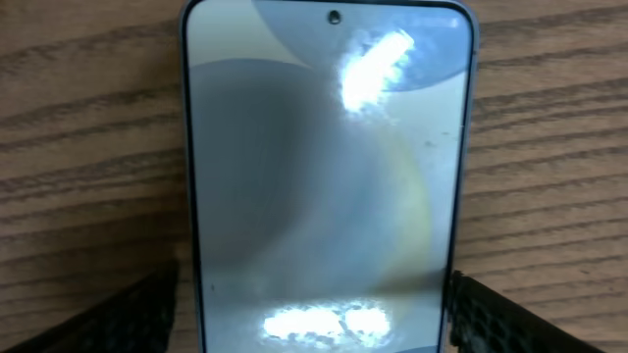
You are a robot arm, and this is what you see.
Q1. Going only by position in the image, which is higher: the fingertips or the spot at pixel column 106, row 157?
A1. the spot at pixel column 106, row 157

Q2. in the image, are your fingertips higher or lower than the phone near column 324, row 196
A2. lower

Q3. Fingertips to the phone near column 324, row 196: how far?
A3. 3.0 cm

